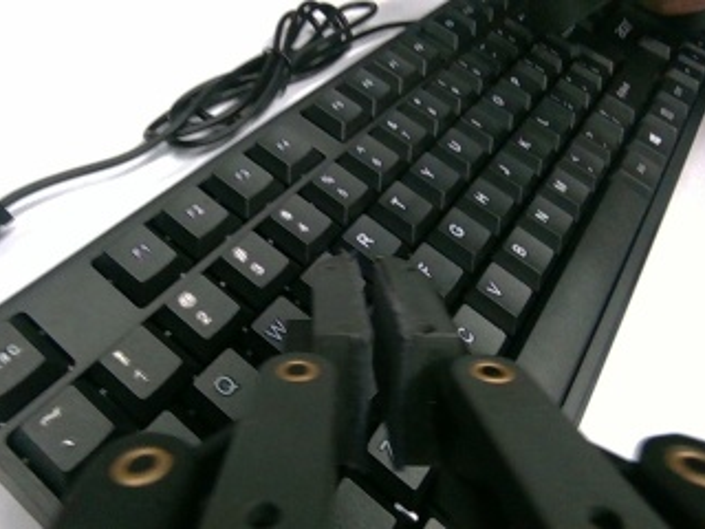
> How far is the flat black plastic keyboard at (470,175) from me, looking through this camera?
About 0.169 meters from the camera.
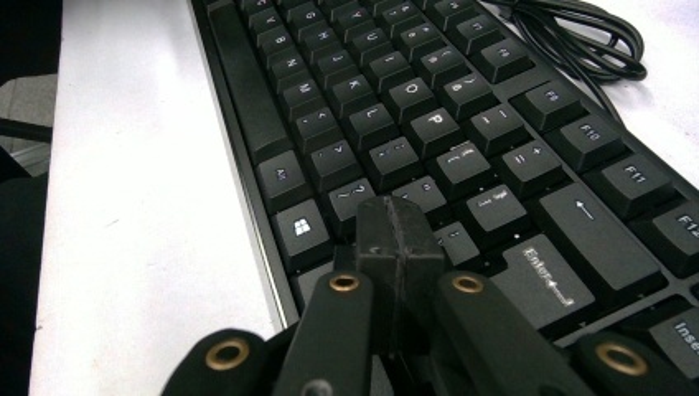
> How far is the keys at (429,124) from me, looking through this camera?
About 0.130 meters from the camera.
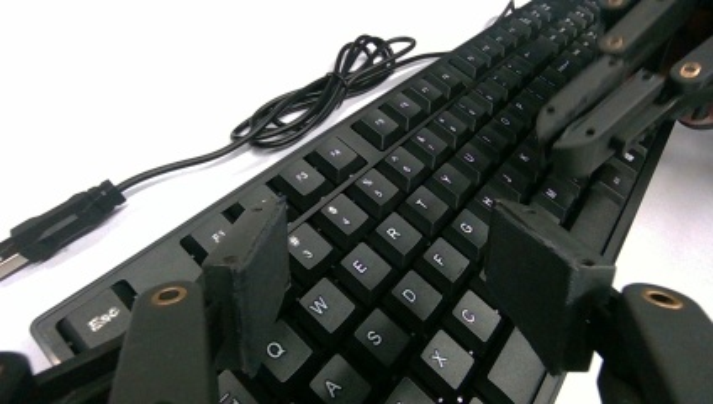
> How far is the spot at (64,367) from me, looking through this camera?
About 0.056 meters from the camera.
